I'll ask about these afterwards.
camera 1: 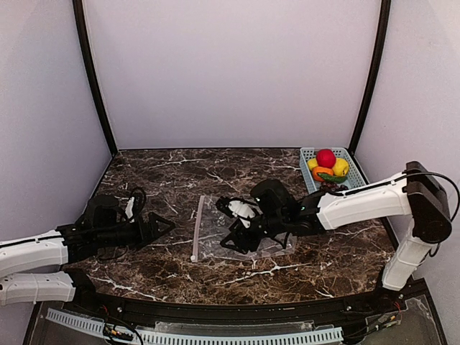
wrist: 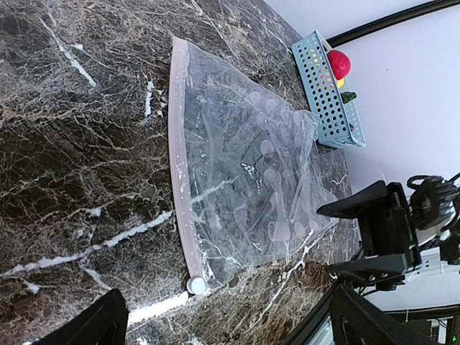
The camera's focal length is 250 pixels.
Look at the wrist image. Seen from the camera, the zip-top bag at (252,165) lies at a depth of 314 millimetres.
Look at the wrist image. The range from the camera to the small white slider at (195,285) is 198 millimetres.
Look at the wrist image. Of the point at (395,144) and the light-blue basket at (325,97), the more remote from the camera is the point at (395,144).
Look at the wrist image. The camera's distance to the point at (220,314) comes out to 222 millimetres.
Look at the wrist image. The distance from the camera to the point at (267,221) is 314 millimetres.
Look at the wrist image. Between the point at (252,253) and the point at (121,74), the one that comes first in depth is the point at (121,74).
